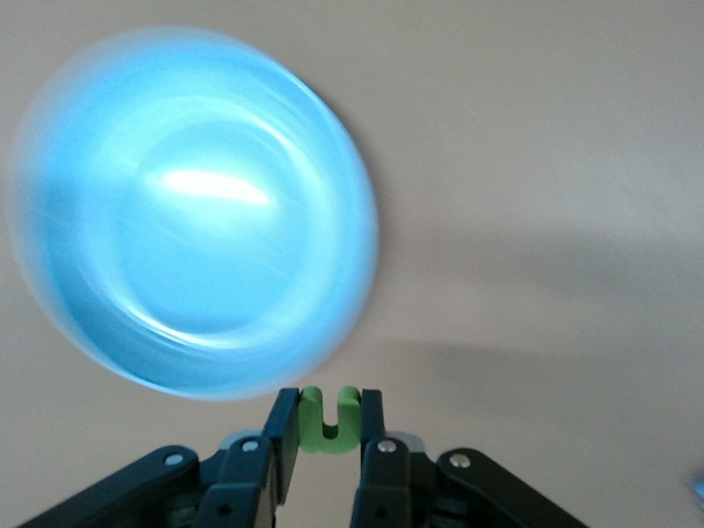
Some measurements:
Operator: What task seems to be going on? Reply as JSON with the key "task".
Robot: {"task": "moving a green U-shaped piece held in the gripper, perhaps to place it in or near a round blue dish"}
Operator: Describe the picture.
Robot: A black two-fingered gripper holds a small green U-shaped piece over a pale grey surface, near a shiny, blurred, round blue dish.
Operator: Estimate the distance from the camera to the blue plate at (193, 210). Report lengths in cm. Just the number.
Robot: 25.9
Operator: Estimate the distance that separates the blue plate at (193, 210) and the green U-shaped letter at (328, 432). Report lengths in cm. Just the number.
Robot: 16.8
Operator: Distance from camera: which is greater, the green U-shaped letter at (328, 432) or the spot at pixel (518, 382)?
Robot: spot at pixel (518, 382)
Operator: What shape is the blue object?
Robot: The blue object is round.
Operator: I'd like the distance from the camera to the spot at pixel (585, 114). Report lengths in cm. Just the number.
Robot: 24.0
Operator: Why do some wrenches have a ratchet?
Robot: A ratchet lets you keep turning a fastener by swinging the handle back and forth without taking the wrench off.
